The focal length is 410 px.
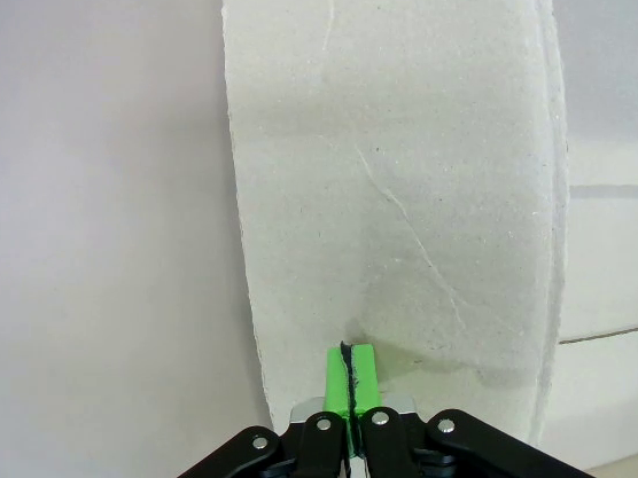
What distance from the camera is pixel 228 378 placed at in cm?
24.0

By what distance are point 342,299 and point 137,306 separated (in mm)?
141

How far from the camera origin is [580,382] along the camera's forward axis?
228 millimetres

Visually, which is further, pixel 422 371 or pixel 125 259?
pixel 125 259

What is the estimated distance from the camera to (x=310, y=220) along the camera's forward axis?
15.5 centimetres

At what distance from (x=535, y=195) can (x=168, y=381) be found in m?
0.232

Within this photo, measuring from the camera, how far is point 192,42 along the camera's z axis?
197 millimetres

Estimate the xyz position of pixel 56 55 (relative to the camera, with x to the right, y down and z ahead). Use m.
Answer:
(-0.158, -0.114, 0.200)

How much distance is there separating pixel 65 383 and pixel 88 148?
17.0 centimetres

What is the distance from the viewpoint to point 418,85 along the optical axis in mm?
139

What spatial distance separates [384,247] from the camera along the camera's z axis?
0.153 meters

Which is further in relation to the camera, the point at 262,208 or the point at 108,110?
the point at 108,110

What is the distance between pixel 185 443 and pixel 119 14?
27.8cm

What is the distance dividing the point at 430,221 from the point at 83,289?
0.693ft

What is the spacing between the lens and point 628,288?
21.1 cm

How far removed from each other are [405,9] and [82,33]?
18.5cm

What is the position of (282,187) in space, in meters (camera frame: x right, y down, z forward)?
(-0.014, -0.019, 0.154)

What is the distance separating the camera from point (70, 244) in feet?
0.741

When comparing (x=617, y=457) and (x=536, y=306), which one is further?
(x=617, y=457)

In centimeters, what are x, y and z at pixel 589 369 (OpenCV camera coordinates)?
(18.0, 8.4, 22.5)

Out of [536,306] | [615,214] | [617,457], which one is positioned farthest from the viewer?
[617,457]

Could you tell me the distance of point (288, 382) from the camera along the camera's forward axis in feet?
0.561

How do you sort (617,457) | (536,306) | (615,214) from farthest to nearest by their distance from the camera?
1. (617,457)
2. (615,214)
3. (536,306)
